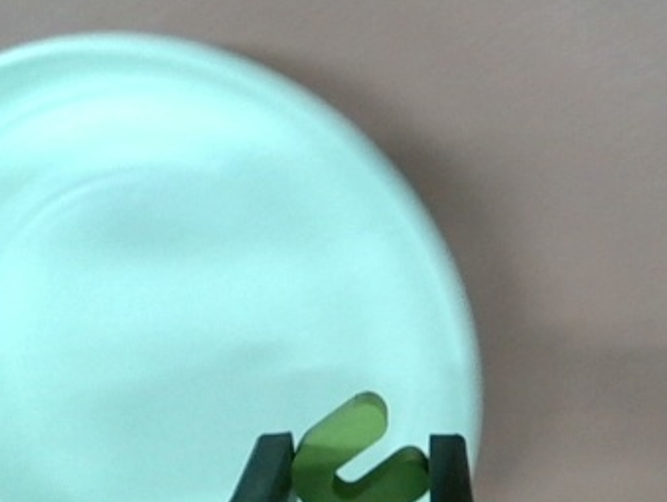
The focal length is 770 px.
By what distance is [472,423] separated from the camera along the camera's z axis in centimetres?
22.9

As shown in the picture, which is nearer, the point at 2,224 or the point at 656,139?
the point at 656,139

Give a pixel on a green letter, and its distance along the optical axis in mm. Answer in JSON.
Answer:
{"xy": [375, 495], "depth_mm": 153}

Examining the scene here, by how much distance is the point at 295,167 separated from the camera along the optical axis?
22.6 cm

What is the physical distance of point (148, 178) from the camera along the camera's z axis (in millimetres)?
238

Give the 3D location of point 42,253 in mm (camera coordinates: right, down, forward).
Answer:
(-89, 0, 247)

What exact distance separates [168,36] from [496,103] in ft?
0.328

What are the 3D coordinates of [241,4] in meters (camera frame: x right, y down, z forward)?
(-0.027, -0.073, 0.225)

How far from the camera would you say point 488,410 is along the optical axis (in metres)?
0.239

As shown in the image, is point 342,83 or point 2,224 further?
point 2,224

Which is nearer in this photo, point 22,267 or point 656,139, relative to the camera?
point 656,139

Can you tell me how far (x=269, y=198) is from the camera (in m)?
0.229

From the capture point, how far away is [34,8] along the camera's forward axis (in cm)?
23.8

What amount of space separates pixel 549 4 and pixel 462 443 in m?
0.126

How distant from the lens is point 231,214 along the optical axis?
9.19 inches

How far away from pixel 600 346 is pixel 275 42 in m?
0.134

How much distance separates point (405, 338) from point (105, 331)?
9.5 cm

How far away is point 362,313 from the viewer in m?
0.231
